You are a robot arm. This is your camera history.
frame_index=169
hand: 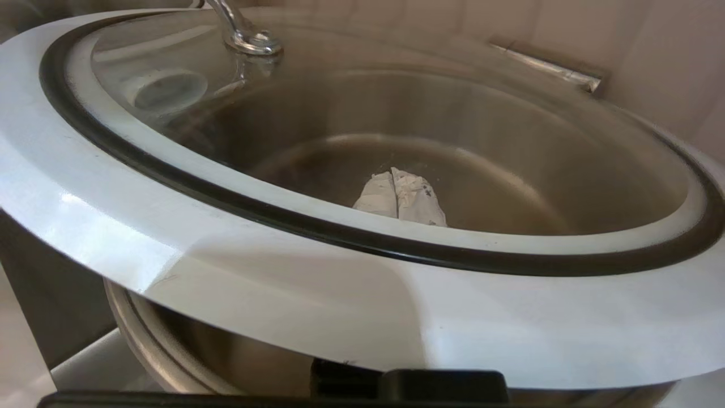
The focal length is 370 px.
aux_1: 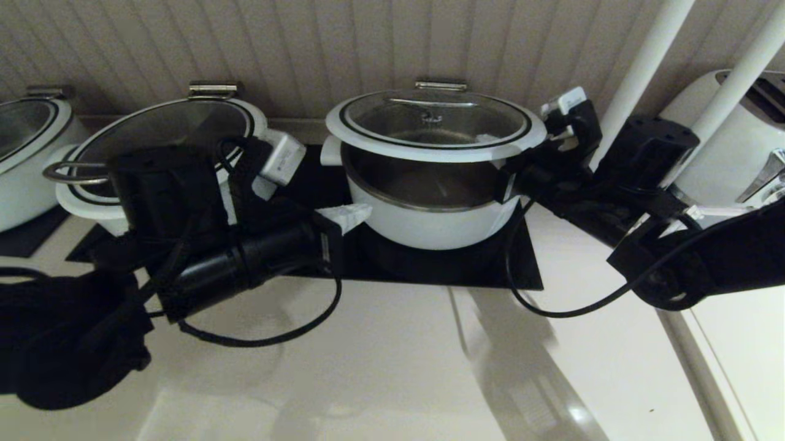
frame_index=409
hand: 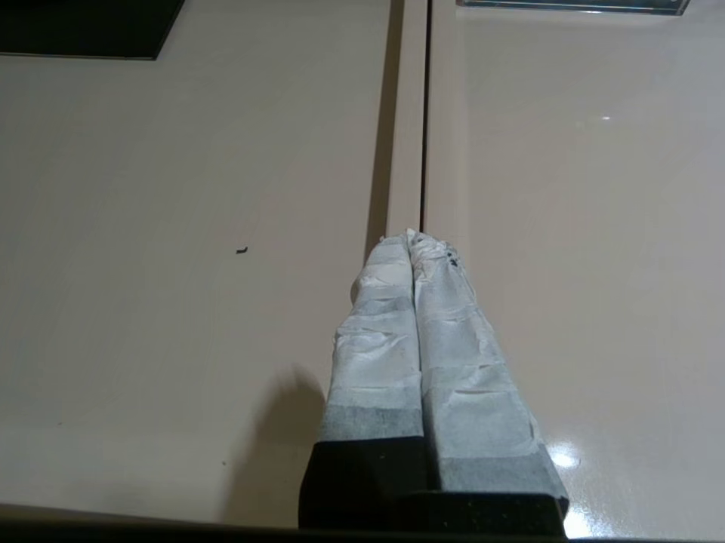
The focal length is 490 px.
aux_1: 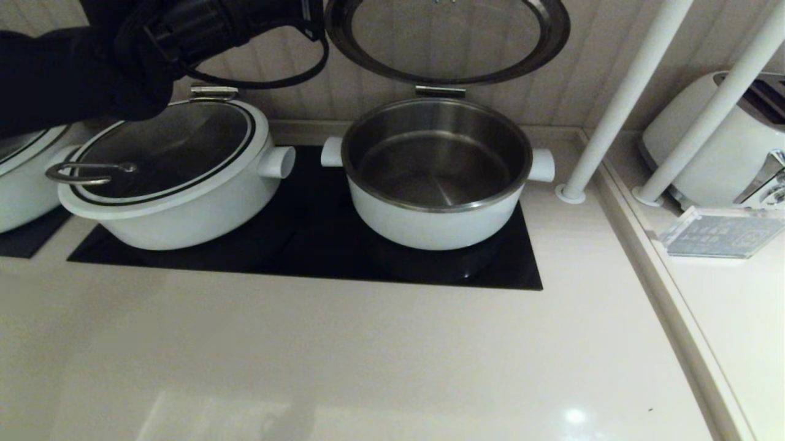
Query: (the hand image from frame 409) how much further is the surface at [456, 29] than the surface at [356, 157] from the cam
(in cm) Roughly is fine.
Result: Roughly 5 cm.
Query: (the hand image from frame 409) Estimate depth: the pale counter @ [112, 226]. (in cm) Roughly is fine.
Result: Roughly 26 cm.
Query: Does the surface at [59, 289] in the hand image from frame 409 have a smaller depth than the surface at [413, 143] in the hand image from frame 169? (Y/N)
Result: Y.
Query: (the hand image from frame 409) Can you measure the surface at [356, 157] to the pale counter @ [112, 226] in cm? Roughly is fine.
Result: Roughly 14 cm.
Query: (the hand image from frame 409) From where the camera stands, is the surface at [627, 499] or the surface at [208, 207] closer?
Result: The surface at [627, 499].
